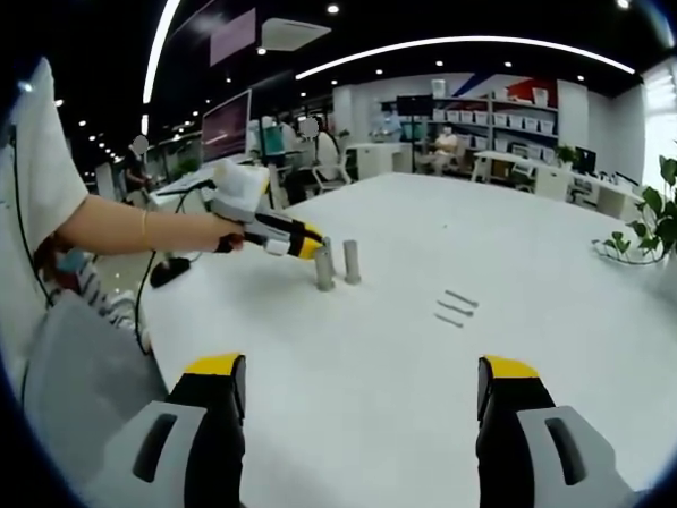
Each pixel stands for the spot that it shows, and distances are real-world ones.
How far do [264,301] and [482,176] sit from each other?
15.695 ft

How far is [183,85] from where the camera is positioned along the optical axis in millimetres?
3038

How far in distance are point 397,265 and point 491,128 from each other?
5121 millimetres

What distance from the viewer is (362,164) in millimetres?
3559

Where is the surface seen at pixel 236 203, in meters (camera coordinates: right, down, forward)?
(-0.130, -0.063, 0.281)

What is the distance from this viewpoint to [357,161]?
357.1 centimetres

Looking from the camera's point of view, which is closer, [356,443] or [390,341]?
[356,443]

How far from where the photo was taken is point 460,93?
4.00m

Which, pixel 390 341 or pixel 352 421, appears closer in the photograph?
pixel 352 421

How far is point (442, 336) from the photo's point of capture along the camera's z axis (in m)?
0.25

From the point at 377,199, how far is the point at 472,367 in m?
0.63

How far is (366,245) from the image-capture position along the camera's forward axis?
18.42 inches

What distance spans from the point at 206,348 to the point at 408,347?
249 millimetres

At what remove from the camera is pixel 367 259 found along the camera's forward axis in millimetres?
422

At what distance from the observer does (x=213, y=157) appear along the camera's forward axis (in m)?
0.78

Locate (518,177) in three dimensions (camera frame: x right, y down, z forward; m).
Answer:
(3.264, -1.418, 3.322)

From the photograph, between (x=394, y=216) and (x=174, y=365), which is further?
(x=394, y=216)

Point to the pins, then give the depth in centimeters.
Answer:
[326, 269], 33.7 centimeters
